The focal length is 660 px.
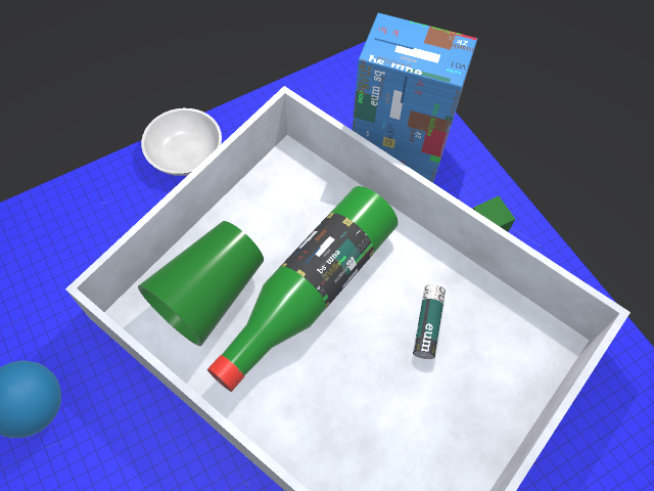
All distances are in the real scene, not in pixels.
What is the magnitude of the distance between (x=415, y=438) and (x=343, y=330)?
0.121 metres

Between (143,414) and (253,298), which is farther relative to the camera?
(253,298)

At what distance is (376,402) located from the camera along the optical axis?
0.619 metres

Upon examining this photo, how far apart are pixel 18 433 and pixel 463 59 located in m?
0.504

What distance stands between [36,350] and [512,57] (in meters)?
1.644

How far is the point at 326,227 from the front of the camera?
2.095 ft

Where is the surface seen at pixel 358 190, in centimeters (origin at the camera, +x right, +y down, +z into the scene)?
(3.1, -5.4, 66.0)

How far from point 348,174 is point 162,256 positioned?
0.218m

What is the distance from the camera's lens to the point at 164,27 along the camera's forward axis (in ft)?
6.376

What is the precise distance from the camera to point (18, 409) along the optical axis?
55.2 centimetres

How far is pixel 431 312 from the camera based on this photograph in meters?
0.639

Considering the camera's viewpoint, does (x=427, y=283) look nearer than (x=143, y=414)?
No

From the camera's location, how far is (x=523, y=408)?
0.620 metres

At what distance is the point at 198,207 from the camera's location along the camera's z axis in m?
0.685

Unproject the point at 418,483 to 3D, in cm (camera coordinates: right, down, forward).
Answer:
(8.1, 21.0, 58.7)

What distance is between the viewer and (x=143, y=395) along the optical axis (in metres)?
0.620

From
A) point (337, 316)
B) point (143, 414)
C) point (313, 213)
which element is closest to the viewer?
point (143, 414)
